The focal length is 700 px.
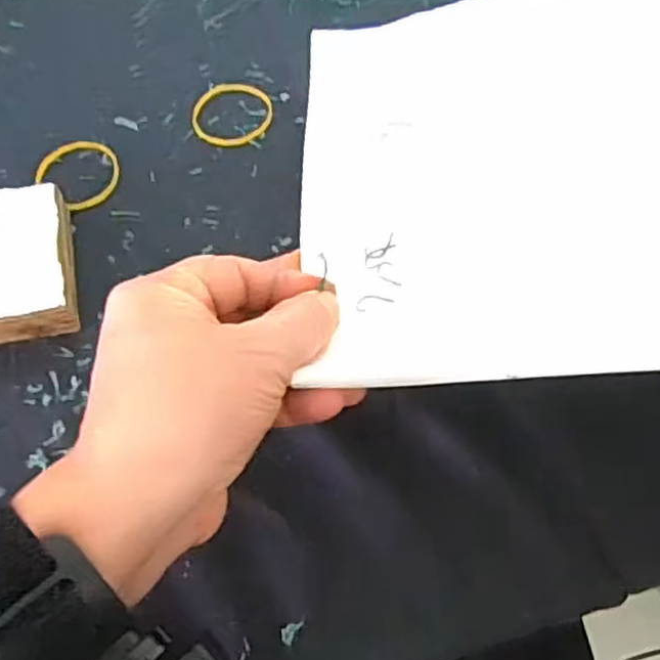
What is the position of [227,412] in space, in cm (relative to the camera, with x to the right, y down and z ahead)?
(-2.9, 2.5, 19.8)

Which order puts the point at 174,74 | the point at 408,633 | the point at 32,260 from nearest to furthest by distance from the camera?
the point at 408,633, the point at 32,260, the point at 174,74

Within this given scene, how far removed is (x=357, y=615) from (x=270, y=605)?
1.27 inches

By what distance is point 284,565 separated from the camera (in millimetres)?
247

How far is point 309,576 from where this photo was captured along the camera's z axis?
24.6cm

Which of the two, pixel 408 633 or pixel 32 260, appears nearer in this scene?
pixel 408 633

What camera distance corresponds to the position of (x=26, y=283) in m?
0.30

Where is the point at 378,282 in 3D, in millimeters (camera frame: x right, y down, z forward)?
(18, -15, 263)

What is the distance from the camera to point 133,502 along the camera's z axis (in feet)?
0.59

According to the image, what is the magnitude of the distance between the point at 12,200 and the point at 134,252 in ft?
0.18

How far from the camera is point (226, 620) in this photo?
237 millimetres

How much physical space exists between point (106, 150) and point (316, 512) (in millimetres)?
215

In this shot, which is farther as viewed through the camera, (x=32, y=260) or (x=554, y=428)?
(x=32, y=260)

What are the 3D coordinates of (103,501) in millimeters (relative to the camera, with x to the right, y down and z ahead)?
(-59, 47, 179)

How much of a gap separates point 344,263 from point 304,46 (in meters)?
0.18

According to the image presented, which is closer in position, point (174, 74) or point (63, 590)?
point (63, 590)

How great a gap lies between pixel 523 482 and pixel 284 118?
0.22 m

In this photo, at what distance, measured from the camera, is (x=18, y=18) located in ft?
1.37

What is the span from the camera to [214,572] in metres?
0.25

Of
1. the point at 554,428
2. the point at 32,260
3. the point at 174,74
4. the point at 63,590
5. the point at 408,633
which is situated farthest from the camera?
the point at 174,74

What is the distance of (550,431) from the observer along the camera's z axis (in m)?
0.27

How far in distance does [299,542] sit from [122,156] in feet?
0.71

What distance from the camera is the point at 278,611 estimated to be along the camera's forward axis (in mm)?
239
